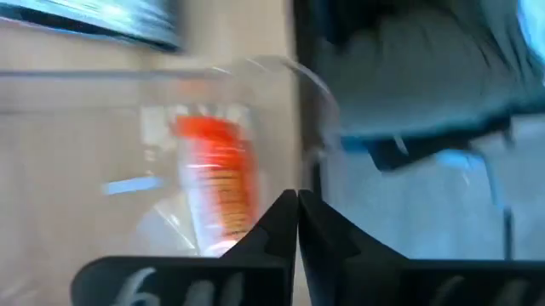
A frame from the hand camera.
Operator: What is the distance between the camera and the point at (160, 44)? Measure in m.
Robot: 0.205 m from the camera.
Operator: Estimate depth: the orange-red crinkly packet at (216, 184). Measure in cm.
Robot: About 23.5 cm from the camera.
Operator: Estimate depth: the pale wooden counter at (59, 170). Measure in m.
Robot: Around 0.202 m.
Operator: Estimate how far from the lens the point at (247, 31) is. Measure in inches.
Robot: About 9.2 in from the camera.
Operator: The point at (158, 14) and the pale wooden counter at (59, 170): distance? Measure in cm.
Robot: Estimated: 13.5 cm.
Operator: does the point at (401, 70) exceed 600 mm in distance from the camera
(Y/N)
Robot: N
